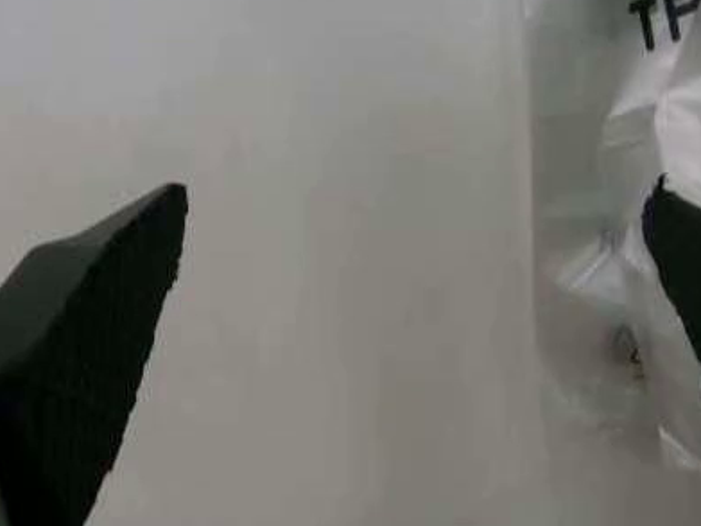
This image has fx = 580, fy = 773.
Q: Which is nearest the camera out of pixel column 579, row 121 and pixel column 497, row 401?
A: pixel column 579, row 121
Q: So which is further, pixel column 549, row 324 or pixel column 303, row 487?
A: pixel column 303, row 487
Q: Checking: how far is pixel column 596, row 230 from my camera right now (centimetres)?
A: 43.7 centimeters
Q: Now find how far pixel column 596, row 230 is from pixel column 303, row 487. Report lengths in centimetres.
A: 31.6 centimeters
